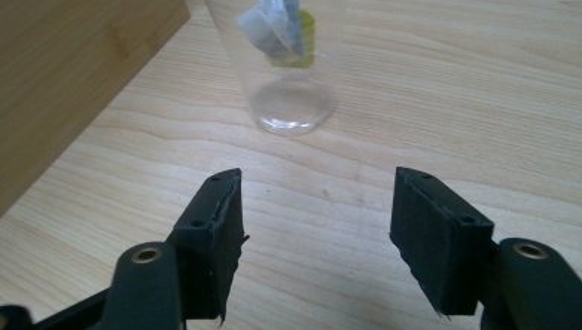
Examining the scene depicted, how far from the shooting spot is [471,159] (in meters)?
0.152

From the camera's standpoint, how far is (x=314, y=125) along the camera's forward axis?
173 mm

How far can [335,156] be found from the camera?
0.162 metres

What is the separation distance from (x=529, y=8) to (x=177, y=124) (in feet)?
0.787

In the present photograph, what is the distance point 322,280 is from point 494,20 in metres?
0.205

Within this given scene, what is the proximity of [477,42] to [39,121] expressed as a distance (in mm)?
254

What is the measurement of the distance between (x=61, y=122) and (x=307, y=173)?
0.139 metres

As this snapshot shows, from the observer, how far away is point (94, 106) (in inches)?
7.66

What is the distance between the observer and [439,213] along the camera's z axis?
0.073 m

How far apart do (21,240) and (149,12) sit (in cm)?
15.6

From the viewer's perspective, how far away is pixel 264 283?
0.129 m

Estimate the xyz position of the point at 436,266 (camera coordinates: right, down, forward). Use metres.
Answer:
(0.034, 0.023, 0.074)

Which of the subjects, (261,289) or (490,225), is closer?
(490,225)

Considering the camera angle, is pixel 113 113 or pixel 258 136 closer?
pixel 258 136

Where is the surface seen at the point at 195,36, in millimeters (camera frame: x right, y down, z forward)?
(-70, -94, 238)

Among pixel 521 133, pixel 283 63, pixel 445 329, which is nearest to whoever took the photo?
pixel 445 329

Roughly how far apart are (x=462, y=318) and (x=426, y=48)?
0.158 m

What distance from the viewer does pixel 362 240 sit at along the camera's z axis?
0.136 m

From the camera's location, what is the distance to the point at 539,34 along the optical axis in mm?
199

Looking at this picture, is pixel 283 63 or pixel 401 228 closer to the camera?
pixel 401 228

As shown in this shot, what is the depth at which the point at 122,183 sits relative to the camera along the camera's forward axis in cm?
16.6

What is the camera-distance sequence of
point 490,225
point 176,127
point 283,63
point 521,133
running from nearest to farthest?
point 490,225 < point 283,63 < point 521,133 < point 176,127

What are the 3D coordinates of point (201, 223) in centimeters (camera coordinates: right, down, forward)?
(-2.0, 1.3, 7.1)
